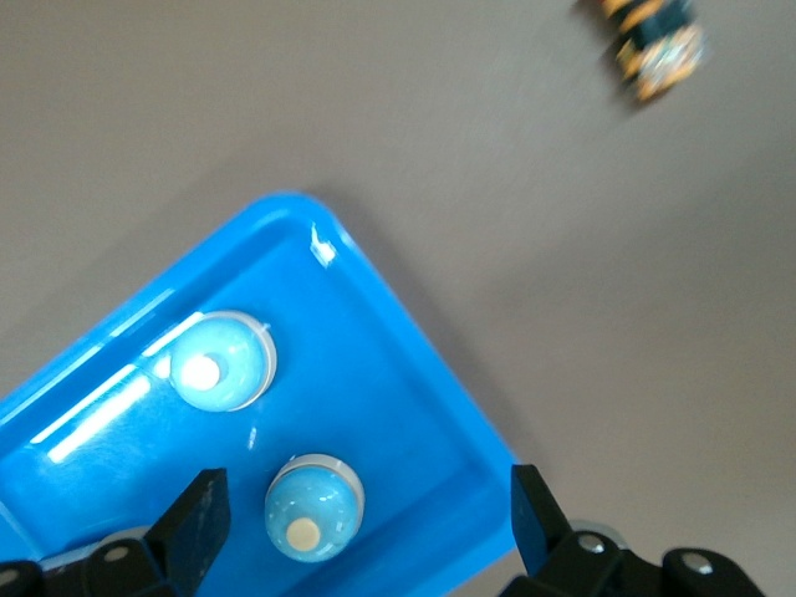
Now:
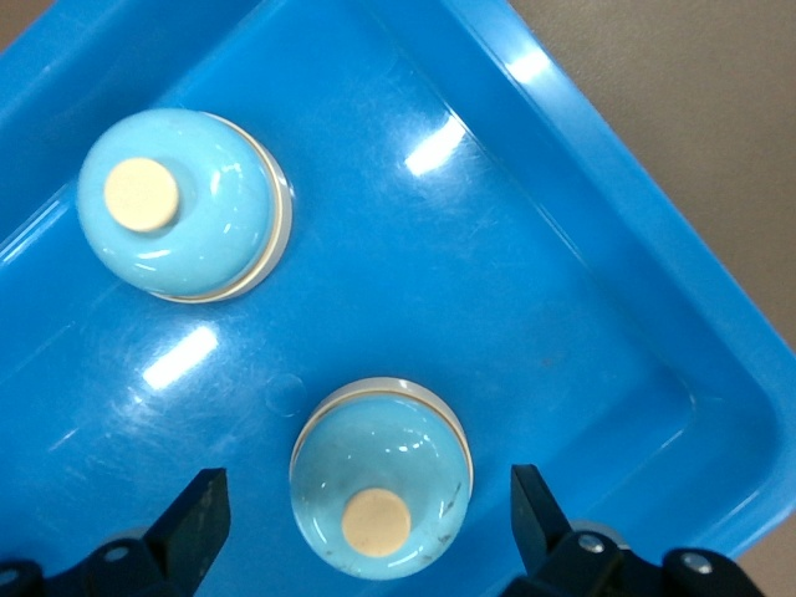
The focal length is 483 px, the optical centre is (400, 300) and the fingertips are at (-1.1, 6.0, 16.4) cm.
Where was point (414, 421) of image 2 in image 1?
[330, 483]
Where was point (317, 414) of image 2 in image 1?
[281, 473]
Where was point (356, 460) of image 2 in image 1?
[296, 503]
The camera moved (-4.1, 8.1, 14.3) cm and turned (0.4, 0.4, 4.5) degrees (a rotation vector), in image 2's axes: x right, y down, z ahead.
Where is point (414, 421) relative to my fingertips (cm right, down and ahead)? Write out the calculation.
In image 1: (330, 483)
Lens distortion: small
Without the rotation = (330, 483) rotated by (-0.4, -0.4, -4.5) degrees = (341, 492)
Disparity in x = 341 − 414 = -73 px
Pixels from centre = 341 − 400 = -59 px
Depth = (focal length × move right − pixels from centre × move ahead) / disparity = (483 × (-4.1) − (-59) × 14.3) / (-73) = (-1980.3 − (-843.7)) / (-73) = -1136.6 / (-73) = 15.6 cm
Right of the camera = (x − centre x) × depth / focal length = (414 − 400) × 15.6 / 483 = 0.5 cm
Down from the camera = (y − centre y) × depth / focal length = (421 − 300) × 15.6 / 483 = 3.9 cm
From the fingertips = (right, down, depth) − fingertips = (0.5, 3.9, 15.6) − (-1.1, 6.0, 16.4) = (1.6, -2.1, -0.8) cm
Between the fingers? no
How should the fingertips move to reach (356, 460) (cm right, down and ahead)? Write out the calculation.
In image 1: (296, 503)
Lens distortion: too large to triangulate
Depth ≈ 14.0 cm
Right of the camera = (x − centre x) × depth / focal length = (356 − 400) × 14.0 / 483 = -1.3 cm
Down from the camera = (y − centre y) × depth / focal length = (460 − 300) × 14.0 / 483 = 4.6 cm
From the fingertips = (right, down, depth) − fingertips = (-1.3, 4.6, 14.0) − (-1.1, 6.0, 16.4) = (-0.2, -1.4, -2.4) cm
Between the fingers? maybe
